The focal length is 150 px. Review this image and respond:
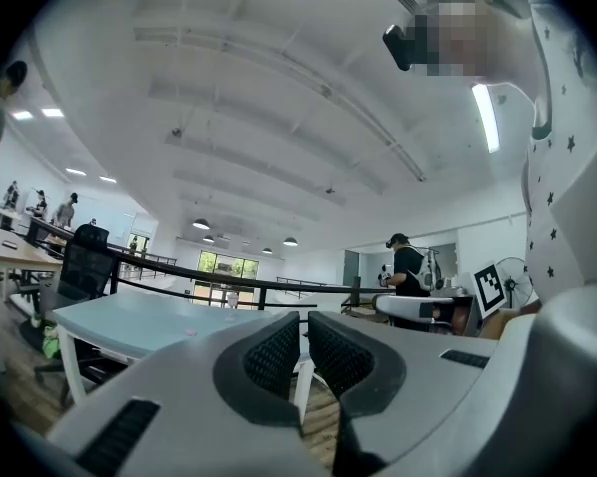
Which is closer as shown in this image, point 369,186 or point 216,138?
point 216,138

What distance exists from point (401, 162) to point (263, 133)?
9.051ft

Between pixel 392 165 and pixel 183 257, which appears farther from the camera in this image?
pixel 183 257

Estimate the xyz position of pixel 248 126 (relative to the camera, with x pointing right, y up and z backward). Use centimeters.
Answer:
(-94.4, 210.3, -238.1)

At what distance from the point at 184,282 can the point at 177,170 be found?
17.235 ft

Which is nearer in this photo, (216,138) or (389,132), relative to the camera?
(389,132)

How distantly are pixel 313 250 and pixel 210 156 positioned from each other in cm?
485.0

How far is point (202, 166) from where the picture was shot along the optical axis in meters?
3.627

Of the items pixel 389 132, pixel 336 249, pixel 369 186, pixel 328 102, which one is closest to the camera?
pixel 328 102

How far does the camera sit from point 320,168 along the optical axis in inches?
136.12

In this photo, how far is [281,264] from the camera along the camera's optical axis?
6.980 metres

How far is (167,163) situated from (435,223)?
7.296 m

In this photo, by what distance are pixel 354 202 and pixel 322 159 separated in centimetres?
230.1

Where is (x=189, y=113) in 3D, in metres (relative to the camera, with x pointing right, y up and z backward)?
(-2.028, 2.312, -1.950)

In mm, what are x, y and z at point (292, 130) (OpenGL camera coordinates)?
(-115, 1980, -2418)

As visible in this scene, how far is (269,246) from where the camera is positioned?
707.1cm

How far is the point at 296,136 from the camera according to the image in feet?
8.409

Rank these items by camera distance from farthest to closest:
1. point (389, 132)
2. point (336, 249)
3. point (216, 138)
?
point (336, 249) → point (216, 138) → point (389, 132)

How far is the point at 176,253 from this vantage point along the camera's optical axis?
5676mm

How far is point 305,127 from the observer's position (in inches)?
93.42

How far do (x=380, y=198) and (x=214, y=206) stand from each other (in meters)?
5.805

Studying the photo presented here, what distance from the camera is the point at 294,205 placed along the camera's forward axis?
18.020ft

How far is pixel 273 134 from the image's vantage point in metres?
2.393
